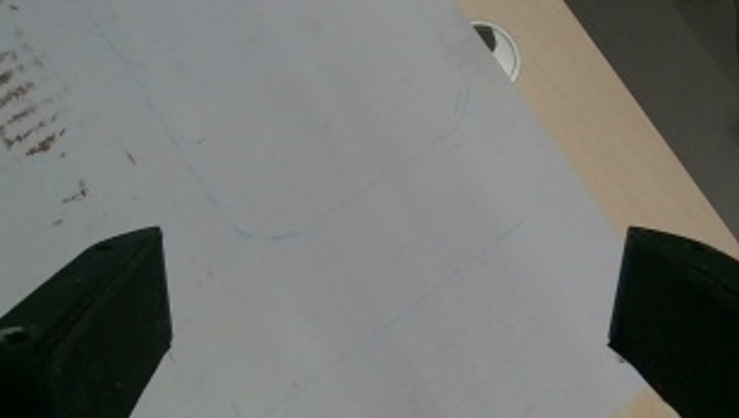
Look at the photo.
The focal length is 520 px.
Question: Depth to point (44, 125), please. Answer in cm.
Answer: approximately 28.0 cm

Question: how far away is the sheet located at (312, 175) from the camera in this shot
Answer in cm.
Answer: approximately 30.7 cm

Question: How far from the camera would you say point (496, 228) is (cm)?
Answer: approximately 32.6 cm

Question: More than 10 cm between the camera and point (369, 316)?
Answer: yes

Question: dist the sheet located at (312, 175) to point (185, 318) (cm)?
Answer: approximately 10.8 cm

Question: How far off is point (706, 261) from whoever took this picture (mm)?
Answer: approximately 84 mm

